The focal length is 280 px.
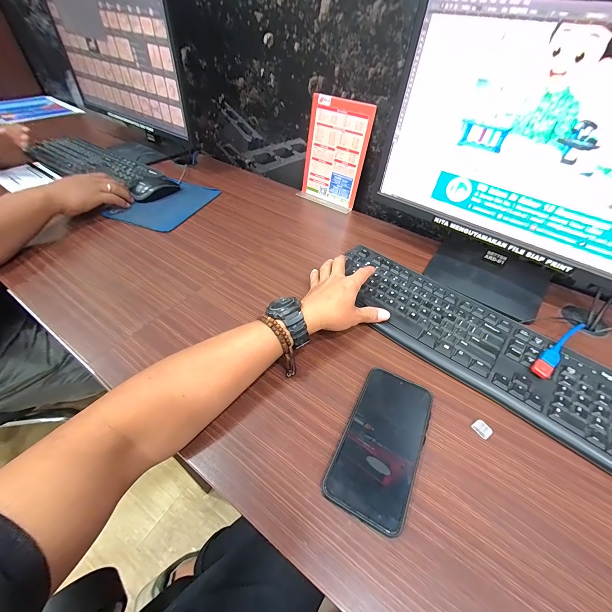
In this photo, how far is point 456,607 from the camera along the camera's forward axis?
23.0 centimetres

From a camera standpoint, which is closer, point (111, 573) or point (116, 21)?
point (111, 573)

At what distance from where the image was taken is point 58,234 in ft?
1.86

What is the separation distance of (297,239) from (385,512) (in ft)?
1.59

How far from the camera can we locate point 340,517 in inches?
10.57

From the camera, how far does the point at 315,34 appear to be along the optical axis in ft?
1.81

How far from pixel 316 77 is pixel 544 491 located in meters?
0.78

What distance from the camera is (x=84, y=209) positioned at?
0.57 m

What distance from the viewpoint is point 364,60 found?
1.745 feet

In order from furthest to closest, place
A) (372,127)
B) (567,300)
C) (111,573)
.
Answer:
(372,127) → (567,300) → (111,573)

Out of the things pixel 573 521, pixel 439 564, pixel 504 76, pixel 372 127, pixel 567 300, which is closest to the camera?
pixel 439 564

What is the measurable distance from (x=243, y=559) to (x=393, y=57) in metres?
0.91

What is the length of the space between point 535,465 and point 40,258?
0.79 meters

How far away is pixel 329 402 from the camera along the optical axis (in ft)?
1.14

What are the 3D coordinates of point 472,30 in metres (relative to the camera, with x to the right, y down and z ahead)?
(0.214, -0.353, 0.360)

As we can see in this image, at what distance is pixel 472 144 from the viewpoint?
1.390ft

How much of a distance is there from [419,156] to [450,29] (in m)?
0.15

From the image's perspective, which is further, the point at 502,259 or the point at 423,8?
the point at 502,259

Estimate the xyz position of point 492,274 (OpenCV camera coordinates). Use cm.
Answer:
(34.9, -6.0, 52.5)

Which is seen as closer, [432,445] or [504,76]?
[432,445]

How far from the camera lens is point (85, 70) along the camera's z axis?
2.715 ft

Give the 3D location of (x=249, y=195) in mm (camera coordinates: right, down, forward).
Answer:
(-151, -298, 755)

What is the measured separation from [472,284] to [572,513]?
0.33 metres
